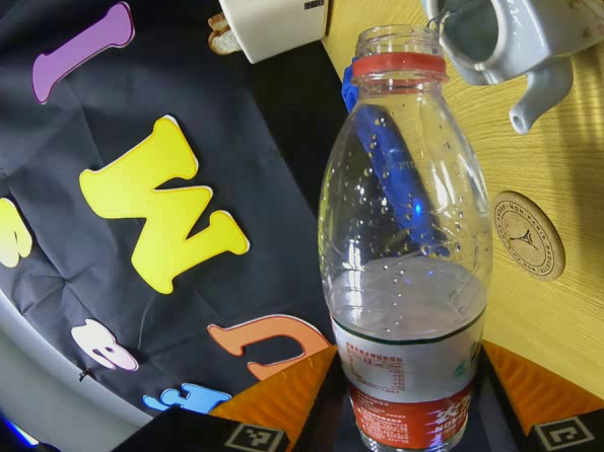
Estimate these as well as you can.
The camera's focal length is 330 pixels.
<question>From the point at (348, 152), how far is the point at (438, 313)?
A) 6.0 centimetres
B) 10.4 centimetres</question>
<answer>A)</answer>
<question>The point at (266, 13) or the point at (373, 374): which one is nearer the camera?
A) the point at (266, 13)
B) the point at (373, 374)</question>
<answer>B)</answer>
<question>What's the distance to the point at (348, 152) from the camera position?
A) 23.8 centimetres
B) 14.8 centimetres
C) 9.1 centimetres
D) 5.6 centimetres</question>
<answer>C)</answer>
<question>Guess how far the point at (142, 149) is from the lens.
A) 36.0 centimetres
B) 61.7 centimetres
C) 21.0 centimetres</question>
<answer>B)</answer>
